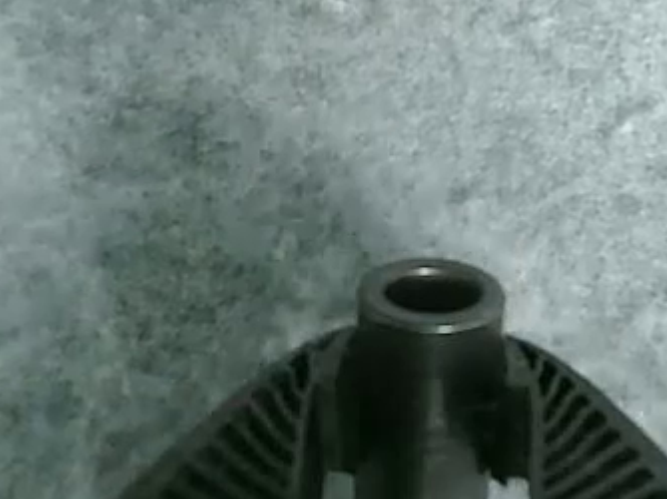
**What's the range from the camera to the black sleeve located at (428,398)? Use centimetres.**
Approximately 10.5 cm

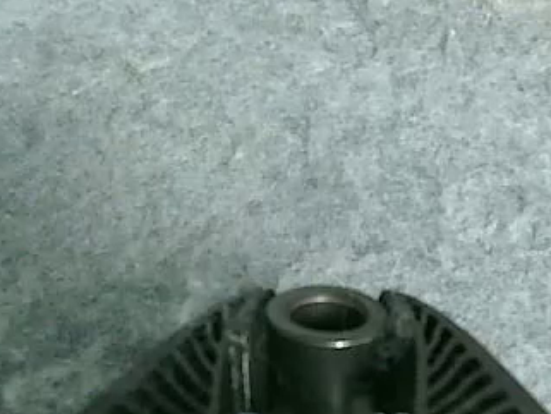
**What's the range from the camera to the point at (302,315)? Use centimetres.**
Approximately 12.7 cm

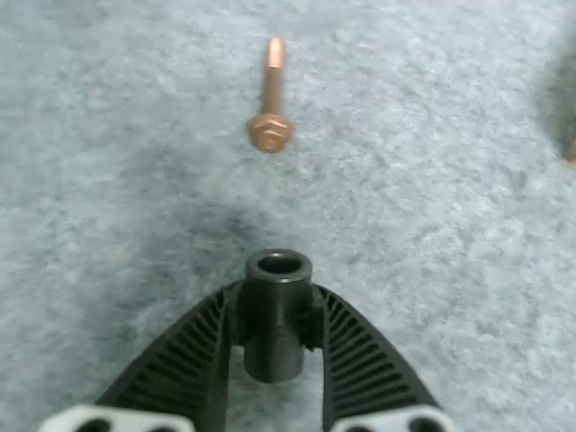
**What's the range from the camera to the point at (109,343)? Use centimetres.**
Approximately 14.4 cm

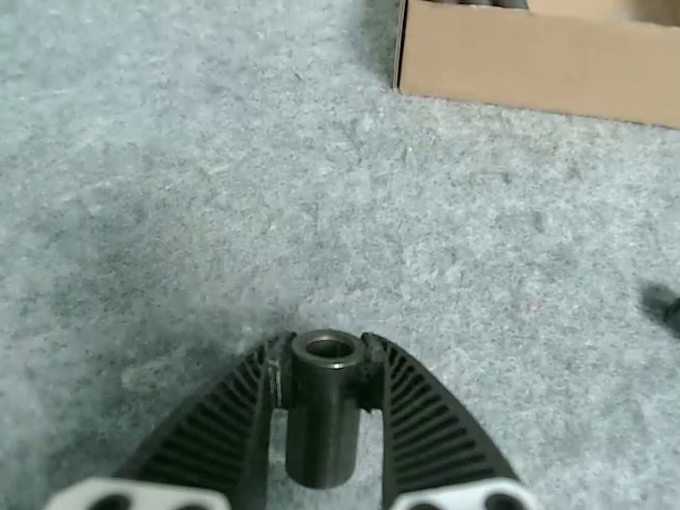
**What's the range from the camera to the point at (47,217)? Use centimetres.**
Approximately 19.9 cm

